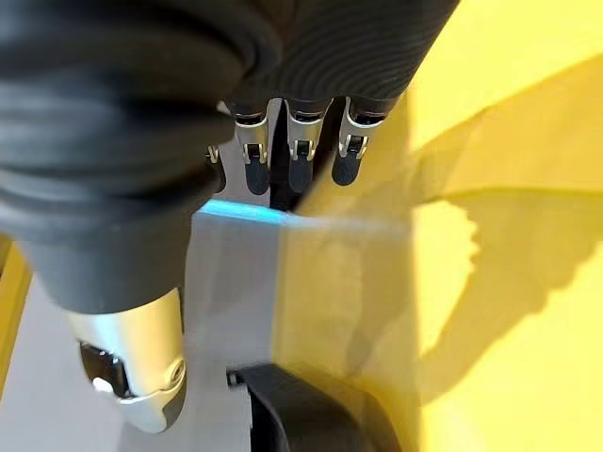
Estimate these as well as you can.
Is the spot at pixel (589, 168) located more distant from the camera compared to the spot at pixel (529, 194)? Return a boolean.
False
Is the spot at pixel (545, 295) located more distant from the camera compared to the spot at pixel (415, 289)? Return a boolean.
False
Is the spot at pixel (67, 92) located more distant from the camera compared to the spot at pixel (563, 387)? Return a boolean.
False
Distance of the spot at pixel (524, 422) from the lens?
Roughly 0.125 m
